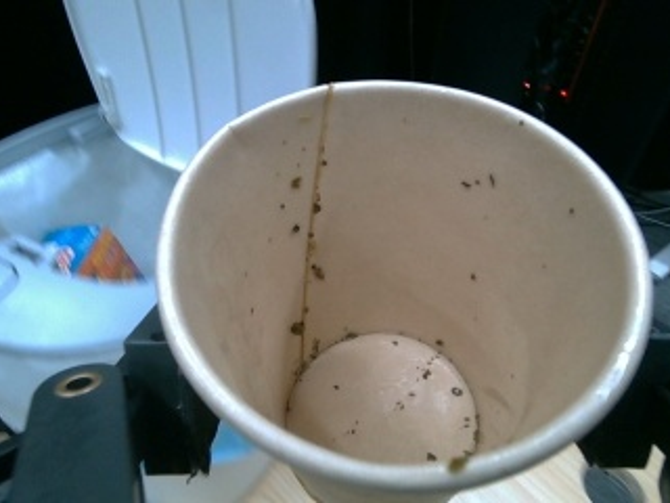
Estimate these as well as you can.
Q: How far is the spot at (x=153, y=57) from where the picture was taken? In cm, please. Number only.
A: 27.4
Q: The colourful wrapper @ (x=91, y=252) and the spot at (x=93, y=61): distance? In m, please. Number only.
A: 0.125
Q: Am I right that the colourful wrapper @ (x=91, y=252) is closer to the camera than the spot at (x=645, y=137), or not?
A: yes
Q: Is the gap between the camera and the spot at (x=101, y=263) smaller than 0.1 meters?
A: no
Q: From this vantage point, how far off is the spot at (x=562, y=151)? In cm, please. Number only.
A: 7.2
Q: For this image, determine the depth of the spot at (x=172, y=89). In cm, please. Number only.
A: 28.0
